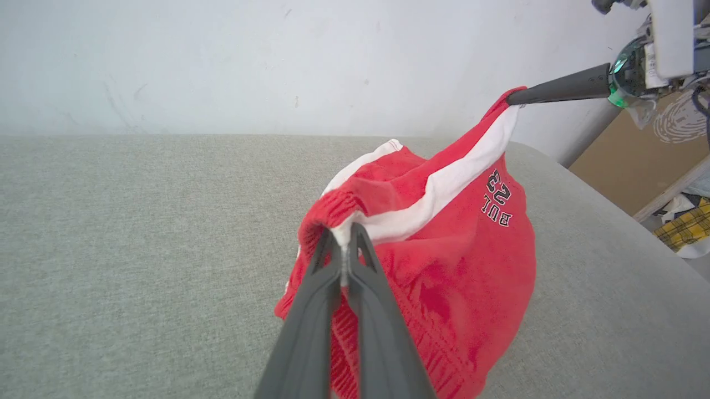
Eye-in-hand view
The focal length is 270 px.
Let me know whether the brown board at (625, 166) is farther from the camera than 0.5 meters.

yes

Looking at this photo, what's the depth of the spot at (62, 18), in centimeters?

28.6 centimeters

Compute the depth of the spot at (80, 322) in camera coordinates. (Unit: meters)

0.143 meters

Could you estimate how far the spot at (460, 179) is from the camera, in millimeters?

225 millimeters

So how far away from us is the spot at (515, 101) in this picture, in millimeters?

274 millimeters

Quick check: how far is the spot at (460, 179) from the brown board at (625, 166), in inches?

38.0 inches

